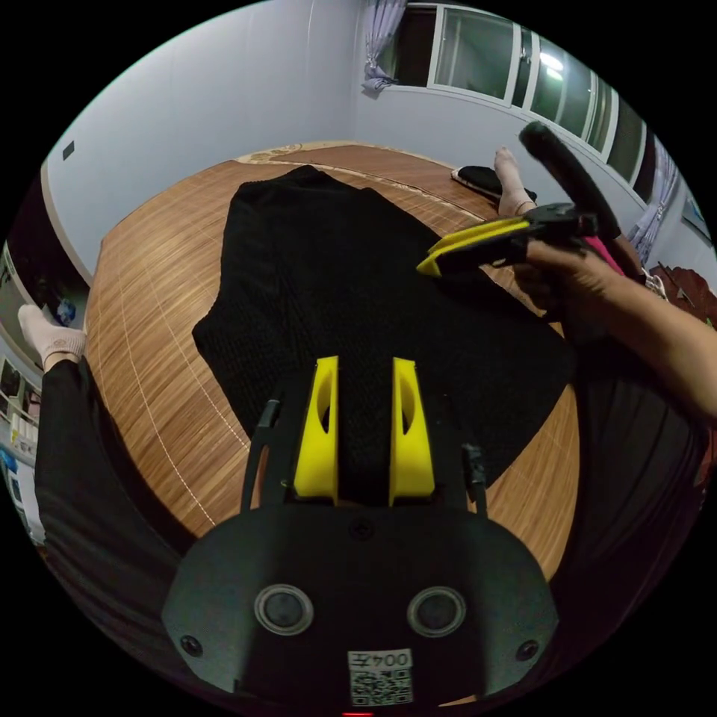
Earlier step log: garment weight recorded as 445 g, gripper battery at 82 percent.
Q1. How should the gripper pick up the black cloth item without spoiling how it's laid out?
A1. Pinch it gently by an edge and lift slowly so the fabric doesn't bunch up.

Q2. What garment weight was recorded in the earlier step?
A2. The recorded garment weight was 445 g.

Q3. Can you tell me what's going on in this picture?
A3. Someone sits with legs spread around a brown mat where a black garment is laid out, with one yellow-tipped gripper in the foreground and another held in a hand on the right.

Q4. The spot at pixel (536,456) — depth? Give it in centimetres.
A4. 19 cm, roughly.

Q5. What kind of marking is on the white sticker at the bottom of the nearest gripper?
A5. A QR code with printed characters

